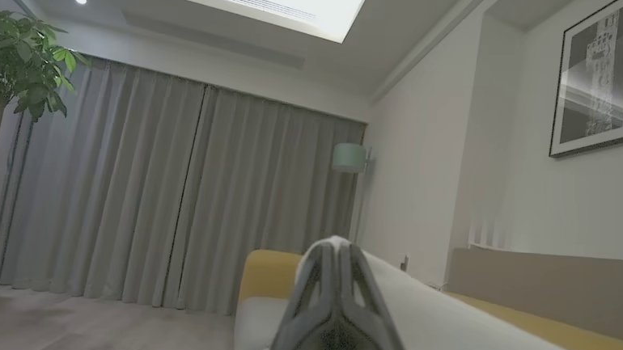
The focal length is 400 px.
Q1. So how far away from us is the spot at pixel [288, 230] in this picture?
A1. Approx. 12.2 feet.

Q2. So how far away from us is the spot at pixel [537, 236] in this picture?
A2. Approx. 5.7 feet.

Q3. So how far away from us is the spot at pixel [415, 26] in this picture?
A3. Approx. 9.2 feet.

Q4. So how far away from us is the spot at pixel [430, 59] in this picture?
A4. Approx. 9.2 feet.

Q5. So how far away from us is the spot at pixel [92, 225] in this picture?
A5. Approx. 11.2 feet.

